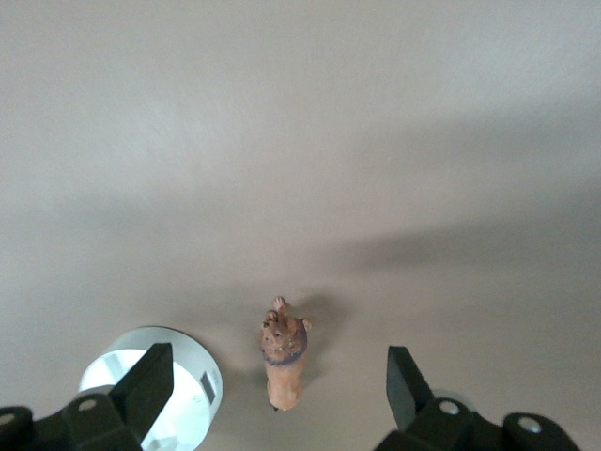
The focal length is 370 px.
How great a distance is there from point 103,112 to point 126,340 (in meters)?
0.194

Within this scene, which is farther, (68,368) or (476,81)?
(68,368)

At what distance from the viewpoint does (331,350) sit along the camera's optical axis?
0.322 meters

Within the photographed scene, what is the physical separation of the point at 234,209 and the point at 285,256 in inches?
2.27

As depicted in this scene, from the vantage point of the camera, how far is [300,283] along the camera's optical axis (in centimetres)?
30.7

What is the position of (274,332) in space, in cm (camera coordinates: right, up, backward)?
(-1.9, -6.8, -24.2)

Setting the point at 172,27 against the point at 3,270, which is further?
the point at 3,270

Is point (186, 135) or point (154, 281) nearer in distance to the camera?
point (186, 135)

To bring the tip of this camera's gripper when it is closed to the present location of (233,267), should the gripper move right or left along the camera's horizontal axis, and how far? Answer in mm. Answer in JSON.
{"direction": "left", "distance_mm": 49}

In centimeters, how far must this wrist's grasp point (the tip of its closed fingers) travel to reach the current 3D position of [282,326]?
8.6

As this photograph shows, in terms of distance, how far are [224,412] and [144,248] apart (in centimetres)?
17.6

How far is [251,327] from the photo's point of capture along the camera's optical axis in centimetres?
32.3

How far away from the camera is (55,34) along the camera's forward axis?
0.272 m

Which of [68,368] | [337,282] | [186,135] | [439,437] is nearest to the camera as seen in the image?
[439,437]

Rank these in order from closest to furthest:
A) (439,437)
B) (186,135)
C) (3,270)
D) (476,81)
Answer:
(439,437), (476,81), (186,135), (3,270)

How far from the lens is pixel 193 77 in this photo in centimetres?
27.1

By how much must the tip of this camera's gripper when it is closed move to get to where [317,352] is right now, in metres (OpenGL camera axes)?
(0.023, -0.047, -0.159)

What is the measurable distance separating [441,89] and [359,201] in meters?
0.099

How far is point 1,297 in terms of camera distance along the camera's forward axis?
0.341 m

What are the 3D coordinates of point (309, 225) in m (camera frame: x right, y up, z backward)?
(0.005, 0.003, -0.293)

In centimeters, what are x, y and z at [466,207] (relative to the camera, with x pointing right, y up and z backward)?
(12.4, 1.7, -27.7)

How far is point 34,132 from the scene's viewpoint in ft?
0.967

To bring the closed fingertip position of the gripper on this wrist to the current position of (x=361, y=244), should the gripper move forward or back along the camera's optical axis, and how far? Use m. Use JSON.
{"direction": "forward", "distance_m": 0.129}

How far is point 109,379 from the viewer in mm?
314

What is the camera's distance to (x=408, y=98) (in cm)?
26.0

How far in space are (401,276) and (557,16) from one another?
0.207 meters

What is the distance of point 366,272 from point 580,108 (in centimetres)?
19.1
